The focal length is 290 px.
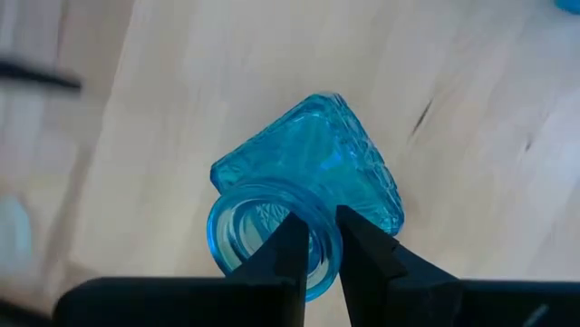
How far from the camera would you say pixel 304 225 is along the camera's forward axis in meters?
0.09

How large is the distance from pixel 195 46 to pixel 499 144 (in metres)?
0.25

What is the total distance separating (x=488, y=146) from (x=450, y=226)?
70 mm

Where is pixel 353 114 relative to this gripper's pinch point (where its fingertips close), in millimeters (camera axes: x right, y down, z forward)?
(37, -59, 117)

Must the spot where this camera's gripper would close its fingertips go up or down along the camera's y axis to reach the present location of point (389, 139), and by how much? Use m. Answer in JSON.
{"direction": "up", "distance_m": 0.040}

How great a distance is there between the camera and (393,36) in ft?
0.71

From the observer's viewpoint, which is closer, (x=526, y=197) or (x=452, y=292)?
(x=452, y=292)

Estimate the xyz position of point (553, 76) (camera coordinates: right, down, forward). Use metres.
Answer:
(0.196, -0.067, 0.218)

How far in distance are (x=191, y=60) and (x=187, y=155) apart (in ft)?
0.24

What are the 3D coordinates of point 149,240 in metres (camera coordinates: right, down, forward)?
(-0.122, 0.063, 0.249)

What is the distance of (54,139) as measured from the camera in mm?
234

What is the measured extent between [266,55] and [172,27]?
0.07m

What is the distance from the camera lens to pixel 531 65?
21.7cm

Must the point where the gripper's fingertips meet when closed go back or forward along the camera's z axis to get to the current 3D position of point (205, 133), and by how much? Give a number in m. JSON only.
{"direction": "forward", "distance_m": 0.122}

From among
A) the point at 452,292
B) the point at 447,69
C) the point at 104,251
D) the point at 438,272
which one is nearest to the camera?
the point at 452,292

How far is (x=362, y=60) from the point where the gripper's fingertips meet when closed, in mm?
153

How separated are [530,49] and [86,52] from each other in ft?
1.09

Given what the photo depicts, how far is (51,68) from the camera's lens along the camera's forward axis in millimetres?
224

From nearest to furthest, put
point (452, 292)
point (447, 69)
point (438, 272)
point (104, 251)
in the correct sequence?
point (452, 292) < point (438, 272) < point (447, 69) < point (104, 251)

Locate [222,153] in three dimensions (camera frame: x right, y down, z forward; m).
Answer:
(-0.056, -0.010, 0.234)

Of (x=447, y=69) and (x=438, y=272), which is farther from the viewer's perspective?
(x=447, y=69)

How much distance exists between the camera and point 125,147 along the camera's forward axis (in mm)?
234

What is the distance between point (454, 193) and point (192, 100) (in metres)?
0.22

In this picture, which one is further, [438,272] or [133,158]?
[133,158]

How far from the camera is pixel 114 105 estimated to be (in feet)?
0.75

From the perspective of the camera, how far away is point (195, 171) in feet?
0.78

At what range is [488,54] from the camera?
216 millimetres
